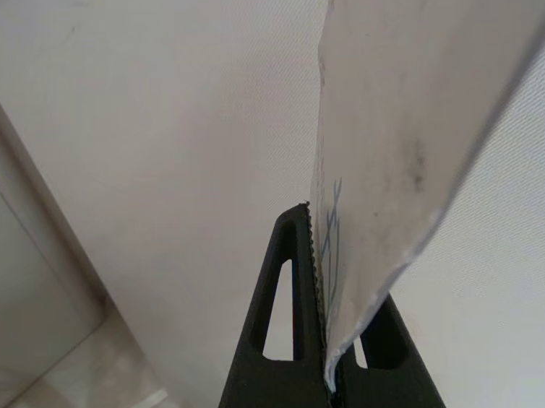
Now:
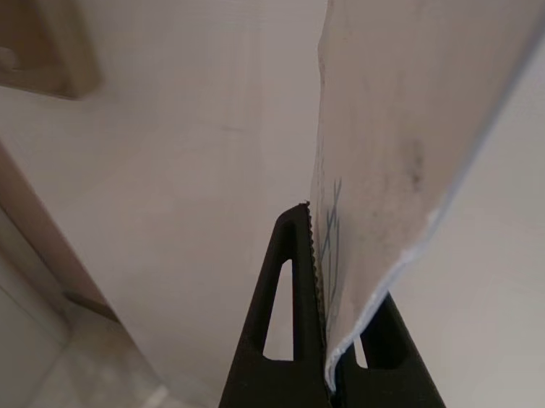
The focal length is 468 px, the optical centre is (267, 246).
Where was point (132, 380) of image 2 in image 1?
[141, 373]
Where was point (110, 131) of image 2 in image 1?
[12, 30]
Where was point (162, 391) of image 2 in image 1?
[162, 392]
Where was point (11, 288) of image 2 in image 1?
[49, 255]
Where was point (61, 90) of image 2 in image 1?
out of view
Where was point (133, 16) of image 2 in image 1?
out of view
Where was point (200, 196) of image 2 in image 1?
[86, 104]
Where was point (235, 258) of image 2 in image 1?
[138, 189]
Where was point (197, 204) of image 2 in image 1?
[89, 115]
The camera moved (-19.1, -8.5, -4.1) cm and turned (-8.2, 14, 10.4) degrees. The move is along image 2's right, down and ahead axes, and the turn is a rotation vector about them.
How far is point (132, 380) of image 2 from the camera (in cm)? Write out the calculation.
Match in image 1: (141, 373)
Lens distortion: small
Without the rotation = (141, 373) rotated by (8.2, -14, -10.4) degrees = (36, 344)
Parallax in x = 36 − 132 = -96 px
Pixels from centre = 36 − 267 = -231 px
Depth = (focal length × move right − pixels from centre × move ahead) ÷ parallax = (468 × (-19.1) − (-231) × (-4.1)) ÷ (-96) = (-8938.8 − 947.1) ÷ (-96) = -9885.9 ÷ (-96) = 103.0 cm
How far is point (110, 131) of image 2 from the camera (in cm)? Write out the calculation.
Match in image 1: (12, 30)
Lens distortion: small
Without the rotation = (12, 30) rotated by (8.2, -14, -10.4) degrees = (-253, -37)
Parallax in x = -253 − 110 = -363 px
Pixels from centre = -253 − 267 = -520 px
Depth = (focal length × move right − pixels from centre × move ahead) ÷ parallax = (468 × (-19.1) − (-520) × (-4.1)) ÷ (-363) = (-8938.8 − 2132) ÷ (-363) = -11070.8 ÷ (-363) = 30.5 cm
